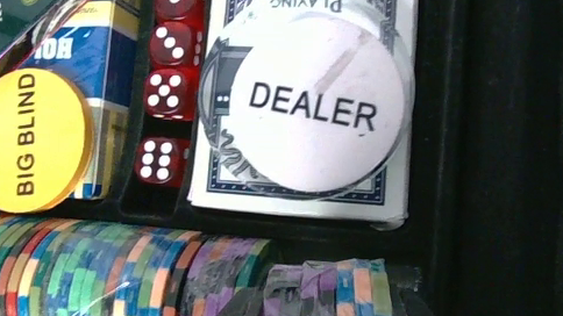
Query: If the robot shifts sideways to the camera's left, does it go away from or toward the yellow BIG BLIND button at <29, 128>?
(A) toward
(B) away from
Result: A
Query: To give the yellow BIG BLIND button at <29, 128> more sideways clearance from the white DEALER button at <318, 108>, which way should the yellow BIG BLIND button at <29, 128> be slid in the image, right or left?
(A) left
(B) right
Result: A
